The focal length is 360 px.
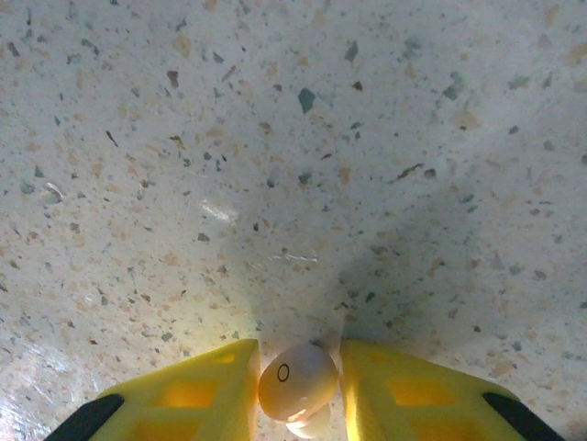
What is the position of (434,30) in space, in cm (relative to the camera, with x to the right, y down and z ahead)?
(2.4, -3.4, 6.2)

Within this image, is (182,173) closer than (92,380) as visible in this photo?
Yes

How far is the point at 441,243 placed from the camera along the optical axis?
0.076m

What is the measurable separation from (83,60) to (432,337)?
10.0cm

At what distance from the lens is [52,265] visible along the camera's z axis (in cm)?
9.9

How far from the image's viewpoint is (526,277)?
0.076 m

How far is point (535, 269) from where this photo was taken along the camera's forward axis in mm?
75

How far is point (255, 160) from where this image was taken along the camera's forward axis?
3.03 inches

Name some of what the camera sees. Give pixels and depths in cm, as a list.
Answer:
- worktop (275, 138): 7.4 cm

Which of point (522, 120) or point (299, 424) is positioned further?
point (299, 424)

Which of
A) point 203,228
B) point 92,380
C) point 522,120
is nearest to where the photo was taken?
point 522,120

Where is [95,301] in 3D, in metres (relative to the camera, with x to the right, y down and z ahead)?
(-0.056, 0.022, 0.101)

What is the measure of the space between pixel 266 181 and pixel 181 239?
27 millimetres

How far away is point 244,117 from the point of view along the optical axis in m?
0.074

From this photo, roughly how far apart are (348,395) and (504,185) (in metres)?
0.056

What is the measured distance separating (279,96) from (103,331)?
0.085m

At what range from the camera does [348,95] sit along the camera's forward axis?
69mm

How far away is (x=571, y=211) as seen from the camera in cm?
6.9
